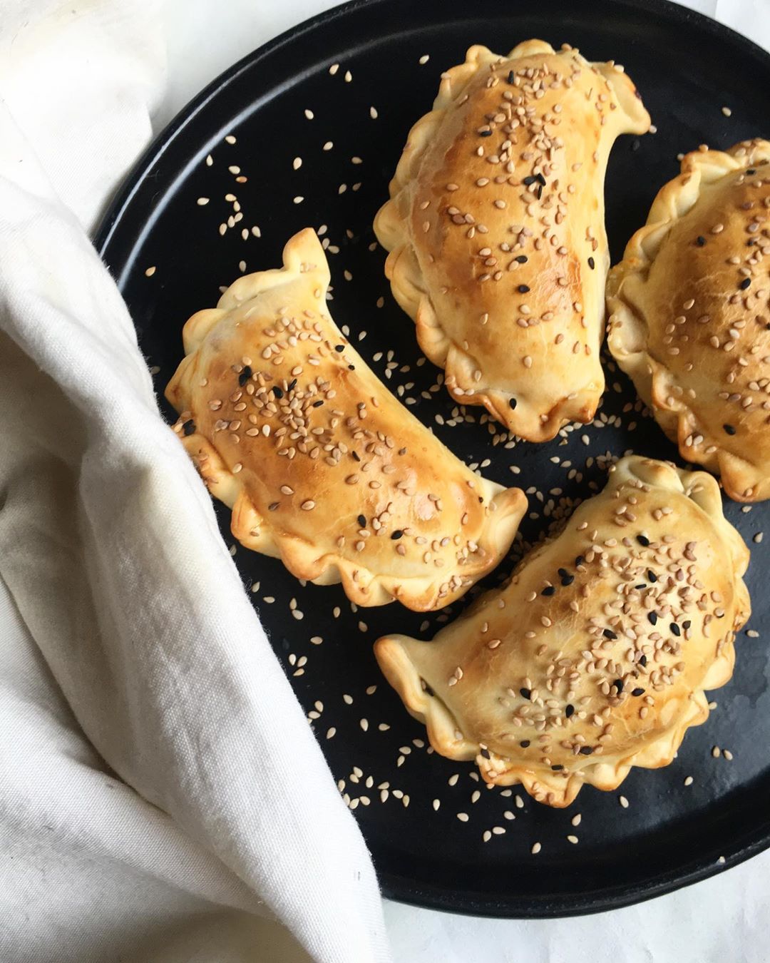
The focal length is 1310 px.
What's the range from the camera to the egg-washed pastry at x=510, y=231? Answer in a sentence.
The depth is 15.2 in.
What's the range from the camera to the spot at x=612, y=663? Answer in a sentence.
The depth is 14.9 in.
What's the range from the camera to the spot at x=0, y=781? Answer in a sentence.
The depth is 13.0 in.
